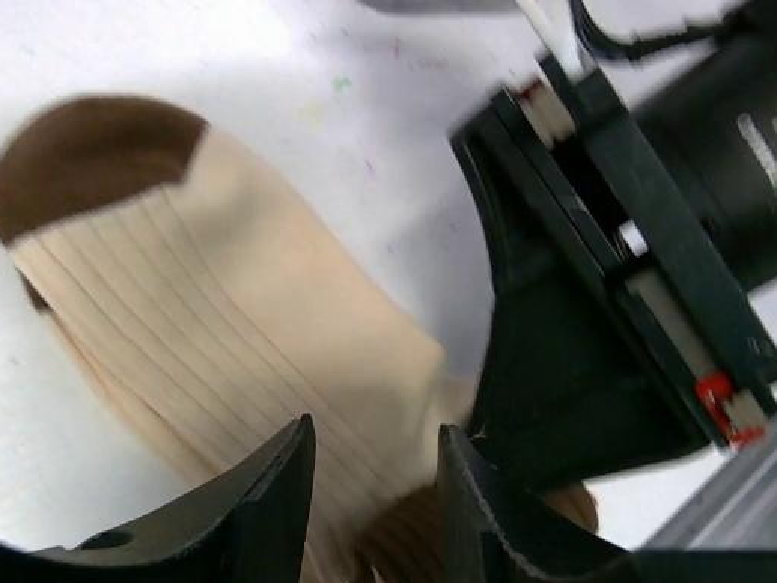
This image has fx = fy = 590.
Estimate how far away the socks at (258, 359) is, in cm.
18.2
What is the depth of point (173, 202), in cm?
16.7
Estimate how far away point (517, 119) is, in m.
0.129
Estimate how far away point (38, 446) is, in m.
0.149
